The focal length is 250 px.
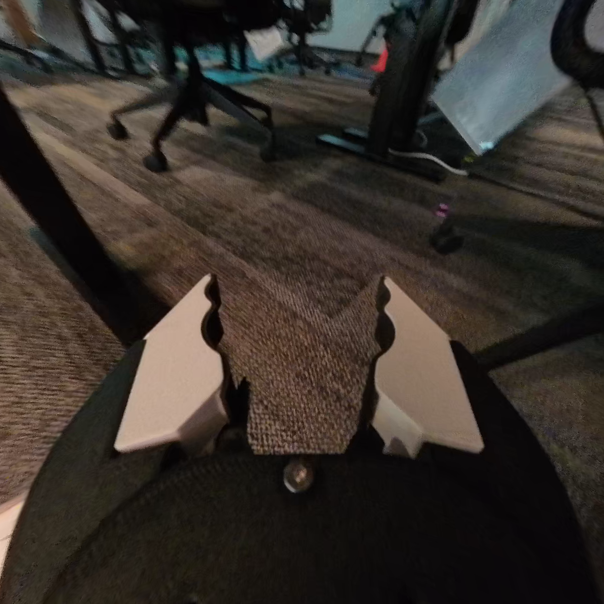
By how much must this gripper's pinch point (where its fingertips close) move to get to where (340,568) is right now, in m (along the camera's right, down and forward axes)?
(0.006, 0.057, -0.113)

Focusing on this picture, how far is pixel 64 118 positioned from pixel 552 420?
6.477ft

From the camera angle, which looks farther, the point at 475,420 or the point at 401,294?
the point at 401,294

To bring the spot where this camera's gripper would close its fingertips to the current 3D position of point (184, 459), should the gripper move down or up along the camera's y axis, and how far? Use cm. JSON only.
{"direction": "down", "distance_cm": 5.4}

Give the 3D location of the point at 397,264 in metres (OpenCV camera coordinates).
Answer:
(0.219, -0.087, 0.583)

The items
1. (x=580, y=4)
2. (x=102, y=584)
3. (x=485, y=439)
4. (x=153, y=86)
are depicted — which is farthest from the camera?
(x=153, y=86)

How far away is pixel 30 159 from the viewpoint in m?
0.290

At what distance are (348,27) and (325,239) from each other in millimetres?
5974

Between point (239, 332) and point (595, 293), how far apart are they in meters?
0.763

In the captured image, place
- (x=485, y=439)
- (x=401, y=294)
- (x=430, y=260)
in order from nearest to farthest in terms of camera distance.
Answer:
1. (x=485, y=439)
2. (x=401, y=294)
3. (x=430, y=260)

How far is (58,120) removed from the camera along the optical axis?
3.769 feet

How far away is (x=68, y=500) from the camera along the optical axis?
5.0 cm

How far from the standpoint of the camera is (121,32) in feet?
6.289

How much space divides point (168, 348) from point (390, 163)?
111.2cm

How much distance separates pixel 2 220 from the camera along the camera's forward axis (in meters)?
0.605

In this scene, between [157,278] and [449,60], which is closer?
[157,278]

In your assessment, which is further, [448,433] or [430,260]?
[430,260]

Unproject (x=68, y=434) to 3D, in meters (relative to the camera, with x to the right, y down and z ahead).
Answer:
(-0.057, 0.032, 0.061)

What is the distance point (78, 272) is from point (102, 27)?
3.753m

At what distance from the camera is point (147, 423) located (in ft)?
0.206

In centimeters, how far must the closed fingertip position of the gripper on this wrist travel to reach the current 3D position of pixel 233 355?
28.8

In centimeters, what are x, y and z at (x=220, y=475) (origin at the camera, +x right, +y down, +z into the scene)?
(-1.6, 3.4, 5.0)

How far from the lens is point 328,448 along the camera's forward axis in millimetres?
320

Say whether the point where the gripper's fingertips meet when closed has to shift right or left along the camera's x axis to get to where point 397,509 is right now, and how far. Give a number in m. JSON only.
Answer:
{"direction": "right", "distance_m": 0.017}

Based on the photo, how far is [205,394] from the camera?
0.227 ft

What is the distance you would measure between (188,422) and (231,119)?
1644 mm

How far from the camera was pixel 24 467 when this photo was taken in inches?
11.24
